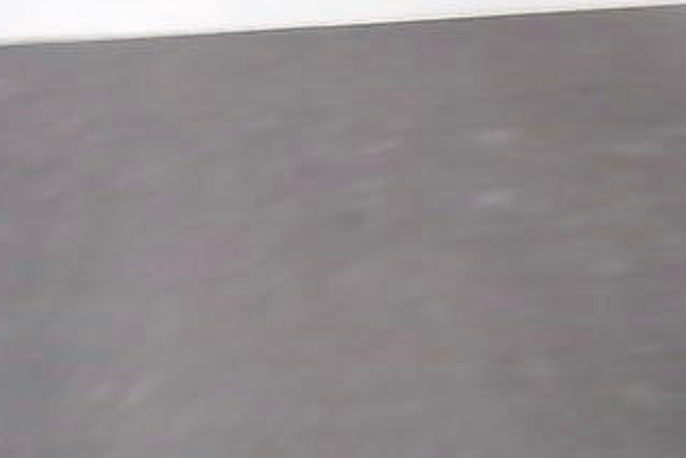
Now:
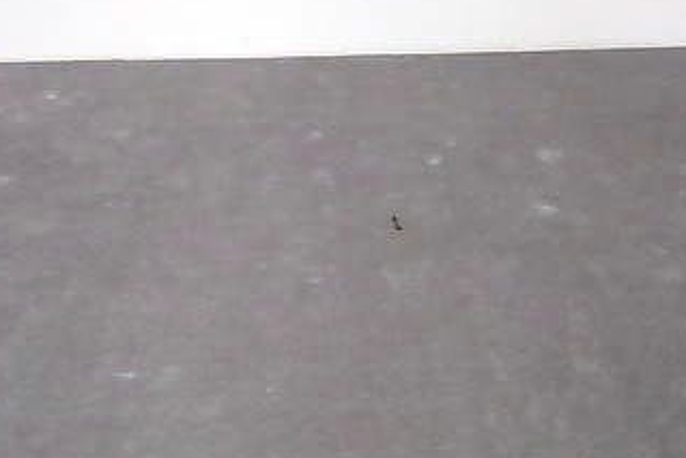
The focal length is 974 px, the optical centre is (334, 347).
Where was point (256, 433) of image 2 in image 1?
[229, 450]
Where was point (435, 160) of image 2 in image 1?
[382, 146]
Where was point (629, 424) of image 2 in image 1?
[580, 427]
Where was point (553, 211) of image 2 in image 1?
[504, 202]
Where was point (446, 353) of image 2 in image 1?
[406, 359]
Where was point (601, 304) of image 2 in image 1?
[551, 301]
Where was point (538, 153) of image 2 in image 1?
[481, 136]
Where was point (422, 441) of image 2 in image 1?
[388, 452]
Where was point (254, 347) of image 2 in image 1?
[221, 358]
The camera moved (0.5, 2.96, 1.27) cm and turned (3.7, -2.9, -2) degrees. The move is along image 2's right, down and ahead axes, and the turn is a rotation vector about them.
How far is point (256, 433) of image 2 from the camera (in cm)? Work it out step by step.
Same point in image 1: (229, 450)
Lens distortion: small
Corrected for the turn = (229, 450) rotated by (-3.7, 2.9, 2) degrees = (273, 511)
Disparity in y = 511 - 433 = 78 px
Pixels from centre = 511 - 347 = 164 px
Depth = (focal length × move down - pixels from centre × move ahead) / disparity = (974 × 2.96 - 164 × 1.27) / 78 = (2883.04 - 208.28) / 78 = 2674.76 / 78 = 34.3 cm
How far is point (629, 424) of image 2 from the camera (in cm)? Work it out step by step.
Same point in image 1: (580, 427)
Lens distortion: small
Corrected for the turn = (580, 427) rotated by (-3.7, 2.9, 2) degrees = (631, 502)
Disparity in y = 502 - 424 = 78 px
Pixels from centre = 502 - 347 = 155 px
Depth = (focal length × move down - pixels from centre × move ahead) / disparity = (974 × 2.96 - 155 × 1.27) / 78 = (2883.04 - 196.85) / 78 = 2686.19 / 78 = 34.4 cm
